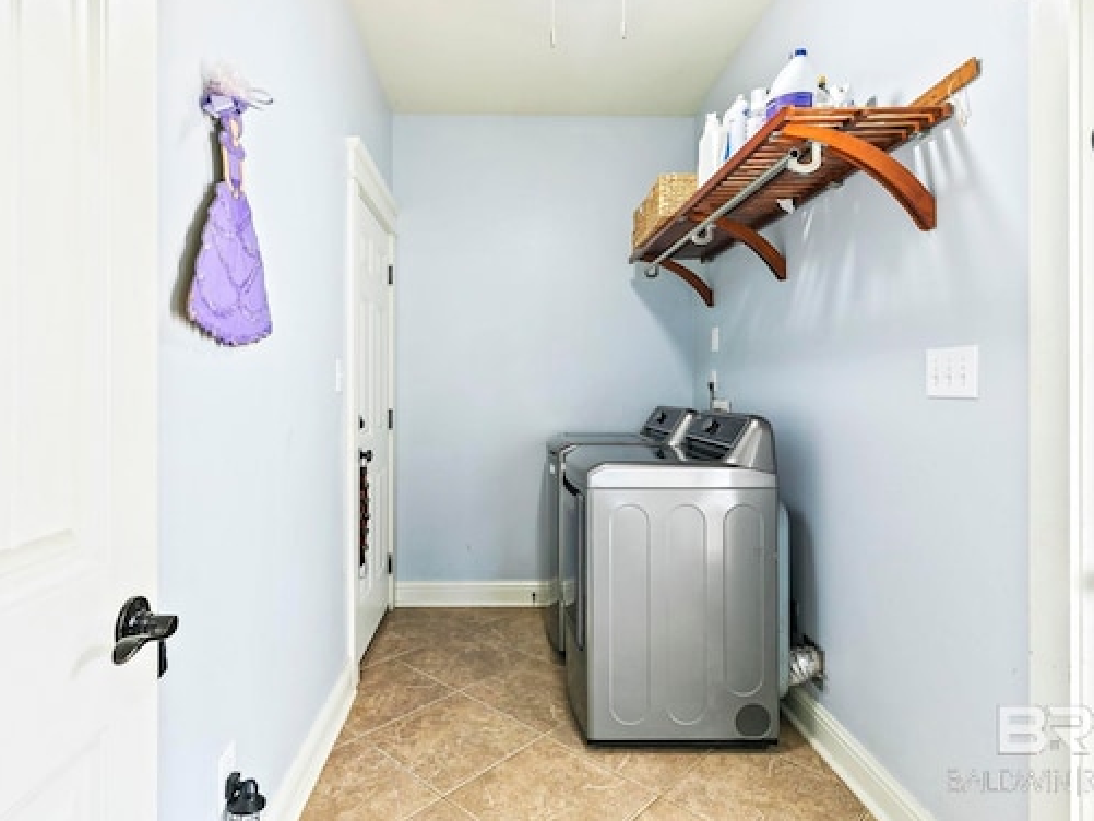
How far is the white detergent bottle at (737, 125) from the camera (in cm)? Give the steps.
Edges: (741, 96), (722, 162)
True span ~ 20.4 cm
Apparent span = sqrt((741 - 722)**2 + (162 - 96)**2) = 69 px
Focal length ~ 620 px
Distance = focal length * true span / apparent span = 620 * 20.4 / 69 = 183.3 cm
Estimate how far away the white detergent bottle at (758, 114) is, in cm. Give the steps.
Edges: (756, 88), (749, 139)
True span ~ 14.9 cm
Apparent span = sqrt((756 - 749)**2 + (139 - 88)**2) = 51 px
Distance = focal length * true span / apparent span = 620 * 14.9 / 51 = 181.1 cm
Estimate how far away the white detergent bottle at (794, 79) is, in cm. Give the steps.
Edges: (805, 48), (766, 118)
True span ~ 22.2 cm
Apparent span = sqrt((805 - 766)**2 + (118 - 48)**2) = 80 px
Distance = focal length * true span / apparent span = 620 * 22.2 / 80 = 172.1 cm
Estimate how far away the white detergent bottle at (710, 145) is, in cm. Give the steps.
Edges: (710, 112), (705, 183)
True span ~ 22.6 cm
Apparent span = sqrt((710 - 705)**2 + (183 - 112)**2) = 71 px
Distance = focal length * true span / apparent span = 620 * 22.6 / 71 = 197.4 cm
